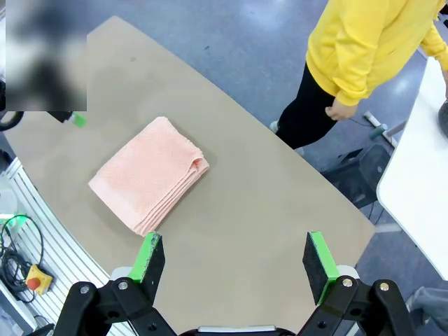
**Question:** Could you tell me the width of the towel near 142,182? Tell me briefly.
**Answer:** The breadth of the towel near 142,182 is about 10.0 inches.

